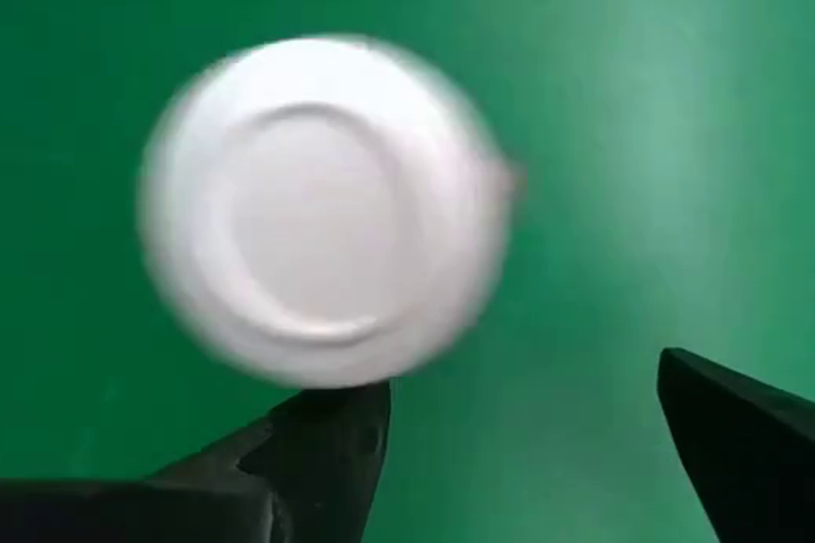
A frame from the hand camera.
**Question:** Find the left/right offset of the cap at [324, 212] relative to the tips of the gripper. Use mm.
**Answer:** 33 mm left

